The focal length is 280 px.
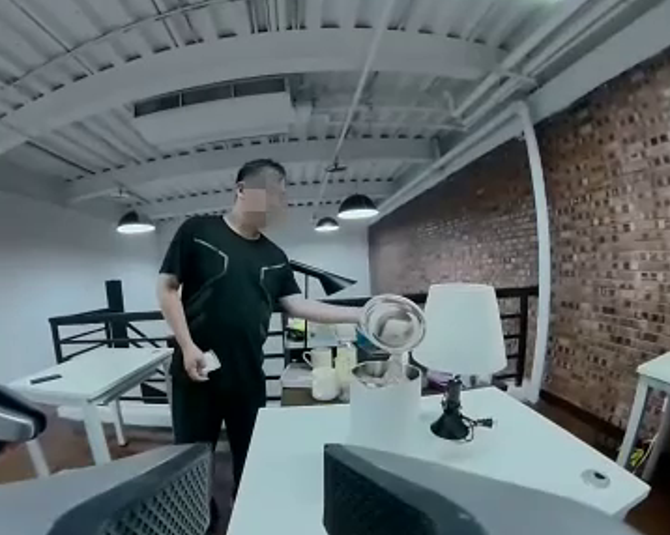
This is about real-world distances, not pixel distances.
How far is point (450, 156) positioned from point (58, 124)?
4.270 metres

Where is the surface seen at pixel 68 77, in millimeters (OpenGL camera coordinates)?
(-2098, 1772, -1536)

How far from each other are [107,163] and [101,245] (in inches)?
71.38

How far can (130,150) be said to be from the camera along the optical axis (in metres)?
3.118

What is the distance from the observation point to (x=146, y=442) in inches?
60.47

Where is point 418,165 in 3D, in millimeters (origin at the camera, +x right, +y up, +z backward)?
(1455, 1748, -4919)

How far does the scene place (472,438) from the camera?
609mm

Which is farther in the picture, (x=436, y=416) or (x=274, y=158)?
(x=274, y=158)

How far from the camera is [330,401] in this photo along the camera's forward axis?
0.870 m

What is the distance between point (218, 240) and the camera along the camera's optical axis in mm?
950

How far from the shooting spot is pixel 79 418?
65.42 inches

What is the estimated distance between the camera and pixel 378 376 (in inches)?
21.90

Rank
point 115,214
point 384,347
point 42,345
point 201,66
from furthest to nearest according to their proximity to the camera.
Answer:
point 115,214, point 42,345, point 201,66, point 384,347

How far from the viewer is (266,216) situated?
1018mm

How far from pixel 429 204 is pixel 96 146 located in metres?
4.856

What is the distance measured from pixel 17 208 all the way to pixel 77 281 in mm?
1573

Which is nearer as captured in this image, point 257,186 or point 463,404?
point 463,404

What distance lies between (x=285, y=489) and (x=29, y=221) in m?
4.704

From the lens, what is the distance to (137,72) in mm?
1667

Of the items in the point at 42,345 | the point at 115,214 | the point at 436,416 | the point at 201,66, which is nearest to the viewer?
the point at 436,416

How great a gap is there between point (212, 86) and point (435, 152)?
3158mm

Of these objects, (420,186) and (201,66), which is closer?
(201,66)

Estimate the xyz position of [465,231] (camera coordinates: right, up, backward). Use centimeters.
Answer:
(165.8, 48.1, -363.9)
